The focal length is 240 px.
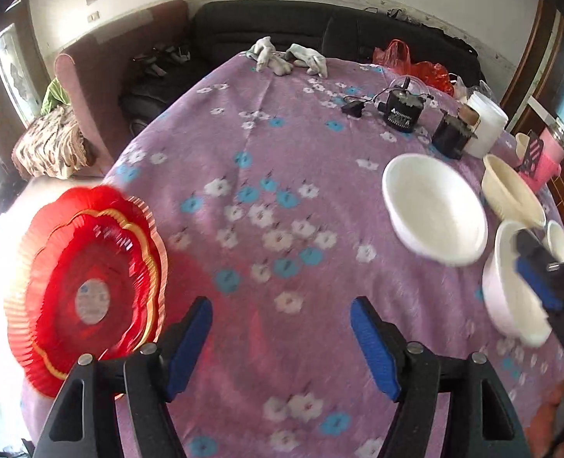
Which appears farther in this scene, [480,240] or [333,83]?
[333,83]

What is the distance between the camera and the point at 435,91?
0.44m

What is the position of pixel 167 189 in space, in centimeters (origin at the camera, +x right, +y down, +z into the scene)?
(-12.7, -4.5, 24.1)

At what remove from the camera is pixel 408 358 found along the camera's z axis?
0.07 meters

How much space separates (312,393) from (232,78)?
0.49 meters

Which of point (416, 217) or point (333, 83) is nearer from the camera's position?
point (416, 217)

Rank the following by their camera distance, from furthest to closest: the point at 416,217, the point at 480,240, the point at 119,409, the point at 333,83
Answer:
the point at 333,83 > the point at 416,217 > the point at 480,240 > the point at 119,409

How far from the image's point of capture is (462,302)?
0.19m

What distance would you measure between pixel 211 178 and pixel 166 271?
0.423ft

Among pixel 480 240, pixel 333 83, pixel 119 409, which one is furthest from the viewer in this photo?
pixel 333 83

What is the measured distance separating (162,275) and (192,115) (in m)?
0.27

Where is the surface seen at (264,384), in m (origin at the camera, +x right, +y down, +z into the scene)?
(-0.013, 0.118, 0.153)

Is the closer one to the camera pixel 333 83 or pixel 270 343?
pixel 270 343

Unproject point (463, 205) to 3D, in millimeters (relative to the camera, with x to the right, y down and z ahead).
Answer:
(202, -28, 208)

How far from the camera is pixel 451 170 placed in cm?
22.0

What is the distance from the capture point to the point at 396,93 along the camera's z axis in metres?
0.30

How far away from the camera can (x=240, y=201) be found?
0.782ft

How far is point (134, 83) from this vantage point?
0.88 m

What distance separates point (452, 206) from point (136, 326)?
0.34 meters

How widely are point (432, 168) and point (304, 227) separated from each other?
16.3cm

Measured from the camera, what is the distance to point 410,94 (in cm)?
29.9

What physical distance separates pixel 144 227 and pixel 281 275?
124 mm

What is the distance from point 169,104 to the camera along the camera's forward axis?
0.96m
